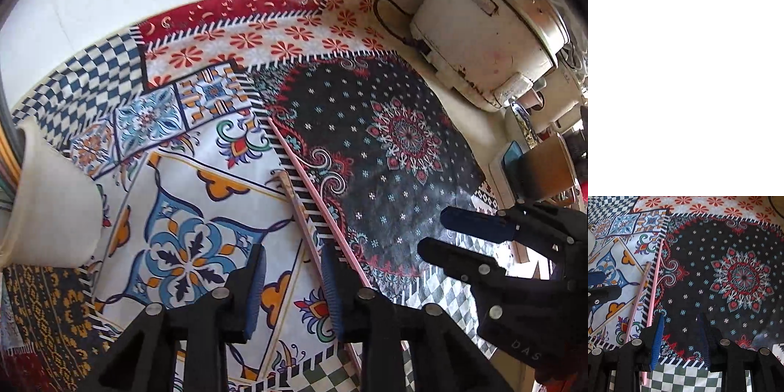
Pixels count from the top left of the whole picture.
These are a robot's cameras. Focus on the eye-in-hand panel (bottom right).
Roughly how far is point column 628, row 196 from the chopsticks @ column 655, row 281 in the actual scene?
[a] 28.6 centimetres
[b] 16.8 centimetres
[a] 28.6 centimetres
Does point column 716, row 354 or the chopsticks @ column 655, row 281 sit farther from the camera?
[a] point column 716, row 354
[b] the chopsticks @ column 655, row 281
[b] the chopsticks @ column 655, row 281
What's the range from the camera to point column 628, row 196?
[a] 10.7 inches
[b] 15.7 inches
[a] 10.7 inches
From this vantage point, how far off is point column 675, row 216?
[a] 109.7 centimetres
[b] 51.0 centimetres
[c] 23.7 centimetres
[c] 23.7 centimetres
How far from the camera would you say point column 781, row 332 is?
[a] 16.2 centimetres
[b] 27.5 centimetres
[a] 16.2 centimetres
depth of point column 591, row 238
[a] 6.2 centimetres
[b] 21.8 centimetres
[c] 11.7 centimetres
[b] 21.8 centimetres
